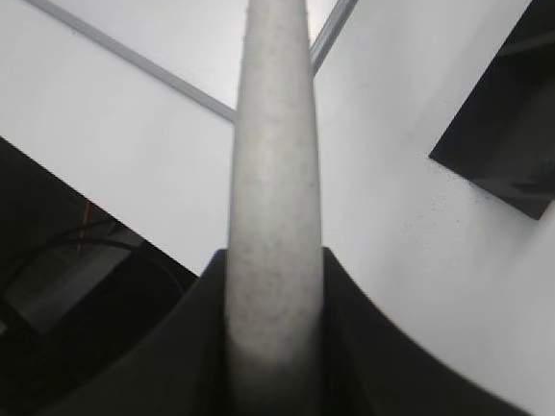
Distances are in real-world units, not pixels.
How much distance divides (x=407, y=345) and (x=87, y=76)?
1.140 ft

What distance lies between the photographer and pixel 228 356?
3.38 inches

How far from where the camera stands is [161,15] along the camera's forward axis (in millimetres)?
340

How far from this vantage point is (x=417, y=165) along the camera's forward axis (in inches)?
12.54

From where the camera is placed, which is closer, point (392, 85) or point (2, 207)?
point (392, 85)

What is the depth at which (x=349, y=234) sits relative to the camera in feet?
1.082

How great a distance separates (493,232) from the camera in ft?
1.025

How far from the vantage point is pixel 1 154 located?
1204 mm

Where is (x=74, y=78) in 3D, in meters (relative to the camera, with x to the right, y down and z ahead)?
(-0.155, -0.099, 0.360)

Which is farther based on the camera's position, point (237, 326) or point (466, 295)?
point (466, 295)

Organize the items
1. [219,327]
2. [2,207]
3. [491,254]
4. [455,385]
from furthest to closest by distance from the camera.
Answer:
[2,207]
[491,254]
[219,327]
[455,385]

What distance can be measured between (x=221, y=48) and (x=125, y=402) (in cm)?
30.5

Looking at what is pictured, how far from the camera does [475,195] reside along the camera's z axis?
31.3 cm

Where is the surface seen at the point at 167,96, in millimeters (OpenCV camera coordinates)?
(-81, -83, 347)

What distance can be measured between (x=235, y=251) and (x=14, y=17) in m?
0.379

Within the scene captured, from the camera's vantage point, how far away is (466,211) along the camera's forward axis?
1.033ft

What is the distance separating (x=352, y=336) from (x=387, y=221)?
253mm

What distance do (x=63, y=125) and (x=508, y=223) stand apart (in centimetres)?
32.8

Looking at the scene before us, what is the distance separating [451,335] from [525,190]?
0.432ft

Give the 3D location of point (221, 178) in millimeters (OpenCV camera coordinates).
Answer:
(-41, -22, 344)

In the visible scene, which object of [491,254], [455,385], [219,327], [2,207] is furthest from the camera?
[2,207]

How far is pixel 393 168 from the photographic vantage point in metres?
0.322

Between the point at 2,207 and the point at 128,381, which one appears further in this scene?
the point at 2,207
